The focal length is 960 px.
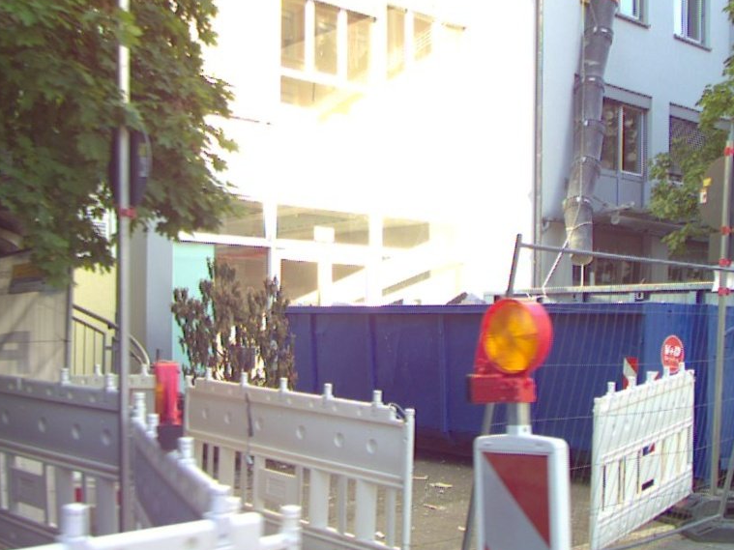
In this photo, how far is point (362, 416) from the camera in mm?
12286

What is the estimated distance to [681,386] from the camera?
304 inches

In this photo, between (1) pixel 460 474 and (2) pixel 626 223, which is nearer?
(1) pixel 460 474

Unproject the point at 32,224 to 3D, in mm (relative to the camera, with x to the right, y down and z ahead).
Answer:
(-1683, -245, 4683)

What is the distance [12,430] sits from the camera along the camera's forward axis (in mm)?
5225

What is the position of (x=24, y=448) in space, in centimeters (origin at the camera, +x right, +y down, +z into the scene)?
(-188, 91, 504)

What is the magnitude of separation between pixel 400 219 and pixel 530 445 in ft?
30.3

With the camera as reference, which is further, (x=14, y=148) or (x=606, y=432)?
(x=606, y=432)

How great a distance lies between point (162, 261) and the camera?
1233 cm

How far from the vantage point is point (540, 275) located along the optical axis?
17.6 meters

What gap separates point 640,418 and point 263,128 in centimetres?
900

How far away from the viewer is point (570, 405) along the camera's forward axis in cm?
968

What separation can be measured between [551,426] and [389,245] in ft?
23.4

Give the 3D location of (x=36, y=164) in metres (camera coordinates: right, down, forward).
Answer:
(-1.74, -0.56, 4.91)

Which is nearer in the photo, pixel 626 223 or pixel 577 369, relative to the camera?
pixel 577 369

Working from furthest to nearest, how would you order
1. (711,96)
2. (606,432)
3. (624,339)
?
1. (711,96)
2. (624,339)
3. (606,432)

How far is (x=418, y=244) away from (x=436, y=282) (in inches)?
34.4

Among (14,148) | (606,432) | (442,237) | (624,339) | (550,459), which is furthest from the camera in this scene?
(442,237)

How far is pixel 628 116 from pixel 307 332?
1407 centimetres

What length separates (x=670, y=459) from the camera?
24.4 ft

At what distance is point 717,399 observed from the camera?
31.3 feet

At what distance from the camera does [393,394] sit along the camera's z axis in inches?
461

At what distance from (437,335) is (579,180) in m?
7.48
